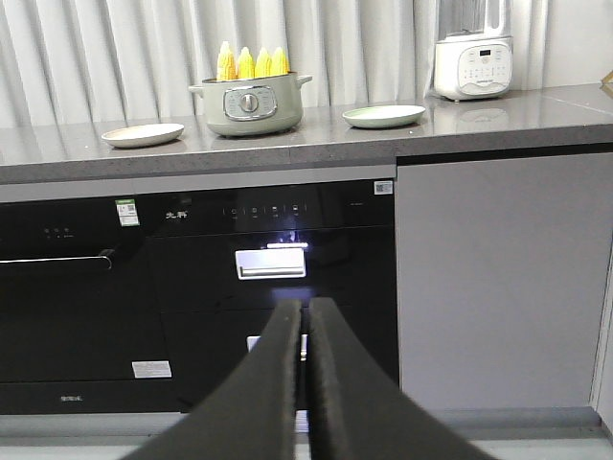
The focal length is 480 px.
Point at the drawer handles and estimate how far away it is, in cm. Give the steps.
Pixel: (272, 264)
Endpoints: (236, 265), (304, 262)
Size in pixels = sqrt((304 - 236)^2 + (265 - 262)^2) = 68 px
Real size ≈ 16.6 cm
Depth = focal length * real size / size in pixels = 480 * 16.6 / 68 = 117.2 cm
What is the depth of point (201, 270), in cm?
115.2
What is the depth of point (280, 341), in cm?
9.3
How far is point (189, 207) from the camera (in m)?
1.096
